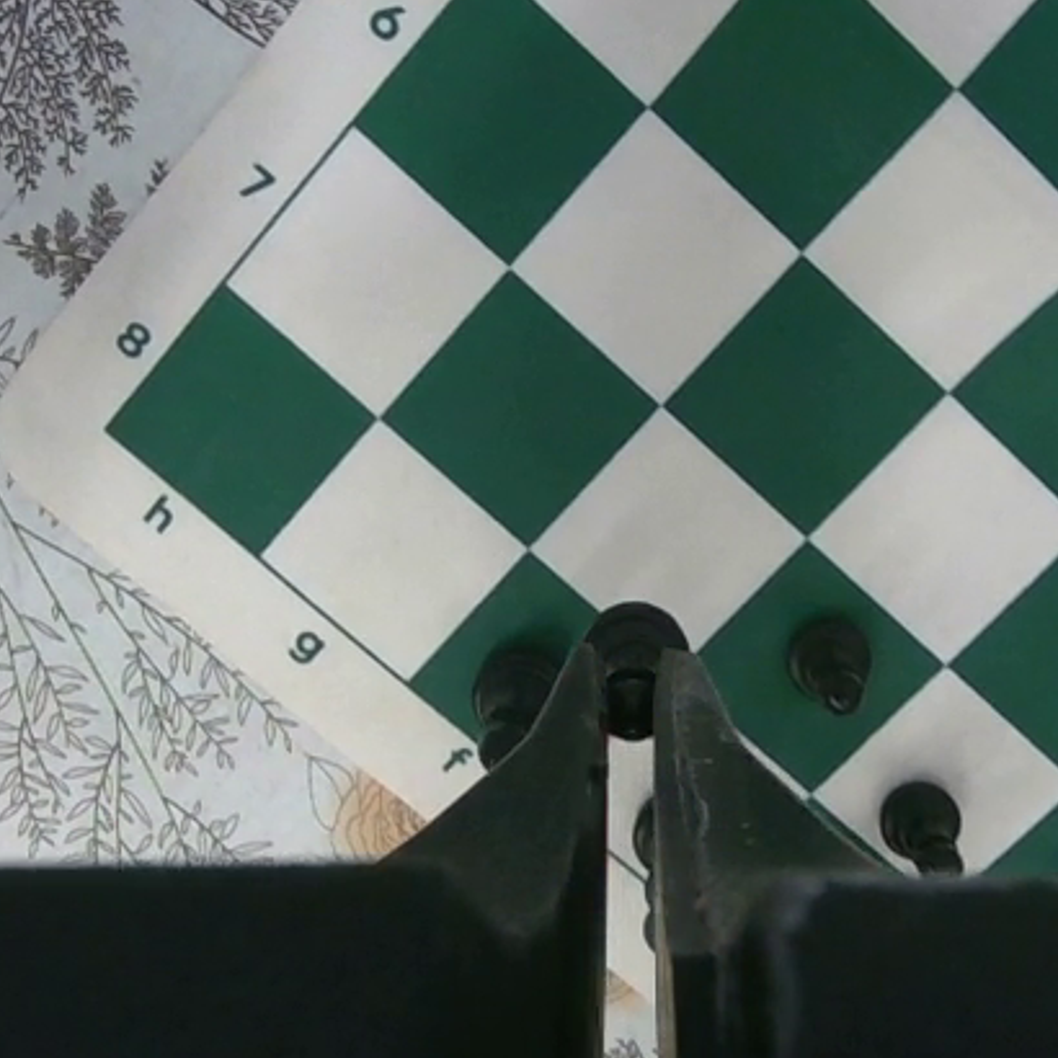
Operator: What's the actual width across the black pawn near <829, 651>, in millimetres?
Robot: 16 millimetres wide.
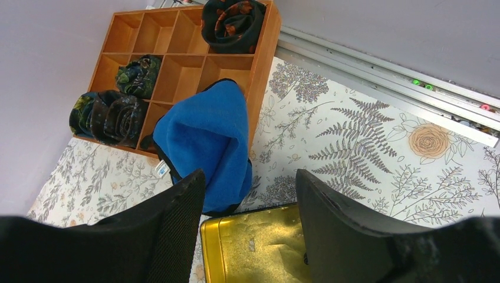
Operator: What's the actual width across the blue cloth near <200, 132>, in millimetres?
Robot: 101 millimetres wide.
